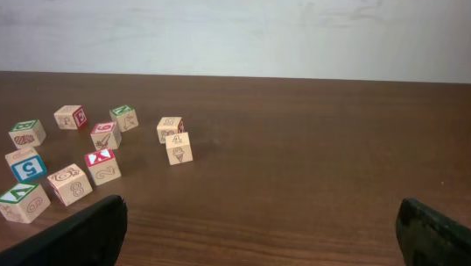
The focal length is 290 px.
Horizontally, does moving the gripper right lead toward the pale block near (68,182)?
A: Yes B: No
B

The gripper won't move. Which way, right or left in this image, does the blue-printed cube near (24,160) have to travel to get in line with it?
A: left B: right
B

